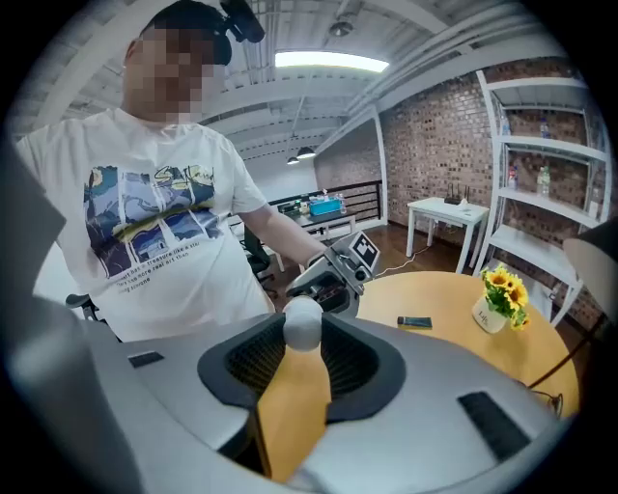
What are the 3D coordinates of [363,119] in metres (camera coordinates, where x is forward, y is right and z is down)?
(2.646, 1.342, -2.847)

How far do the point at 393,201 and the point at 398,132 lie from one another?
1.404 meters

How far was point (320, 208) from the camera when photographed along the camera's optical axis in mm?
1843

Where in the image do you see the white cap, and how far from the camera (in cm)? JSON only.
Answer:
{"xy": [302, 323], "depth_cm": 10.0}

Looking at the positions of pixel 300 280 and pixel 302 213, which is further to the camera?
pixel 302 213

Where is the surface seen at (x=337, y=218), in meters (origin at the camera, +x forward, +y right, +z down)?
(1.619, 0.360, -0.261)

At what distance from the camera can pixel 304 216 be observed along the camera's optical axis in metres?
1.936

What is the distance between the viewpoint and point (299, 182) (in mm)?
5446

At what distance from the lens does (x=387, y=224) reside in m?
3.124

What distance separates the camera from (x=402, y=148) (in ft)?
6.972

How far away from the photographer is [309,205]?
188.1 cm

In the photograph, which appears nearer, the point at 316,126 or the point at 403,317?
the point at 403,317

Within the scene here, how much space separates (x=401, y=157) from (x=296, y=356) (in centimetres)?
325.1

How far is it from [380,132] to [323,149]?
3.288 m

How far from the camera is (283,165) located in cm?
505.9

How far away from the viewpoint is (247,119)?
260.3 cm

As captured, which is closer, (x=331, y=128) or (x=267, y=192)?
(x=331, y=128)

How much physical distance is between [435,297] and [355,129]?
4.260 metres
